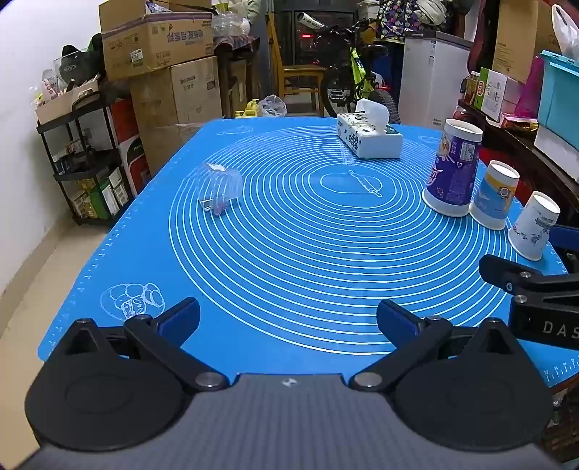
Would you say the tall purple cup near column 454, row 170 lies more than 20 cm from where the camera is? Yes or no?
=> yes
Tell me if the tissue box near column 368, row 135 is beyond 26 cm from the camera. Yes or no?
=> yes
Distance of the bicycle near column 358, row 83 relative to the blue silicone mat near column 290, row 253, in cm?
=> 115.8
How far is the bicycle near column 358, row 83 from where the picture was taken, in cm?
=> 111.6
